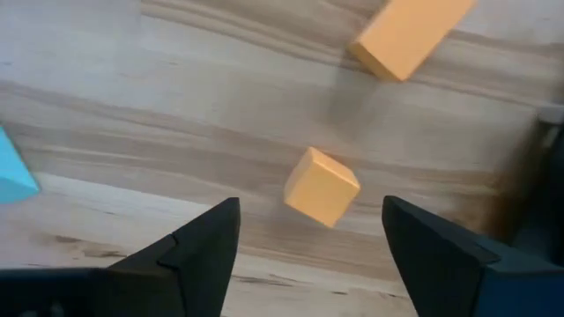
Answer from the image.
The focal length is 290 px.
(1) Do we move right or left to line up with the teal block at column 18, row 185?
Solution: Left
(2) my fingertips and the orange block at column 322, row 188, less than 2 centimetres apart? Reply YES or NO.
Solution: NO
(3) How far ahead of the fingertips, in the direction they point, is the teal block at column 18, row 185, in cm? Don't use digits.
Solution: Six centimetres
